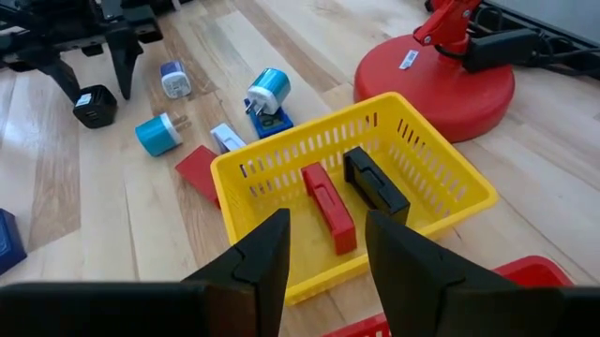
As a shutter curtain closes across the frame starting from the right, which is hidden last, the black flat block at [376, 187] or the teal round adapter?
the teal round adapter
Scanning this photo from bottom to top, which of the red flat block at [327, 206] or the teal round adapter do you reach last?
the teal round adapter
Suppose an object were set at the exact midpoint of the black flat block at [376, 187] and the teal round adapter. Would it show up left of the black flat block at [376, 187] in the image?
yes
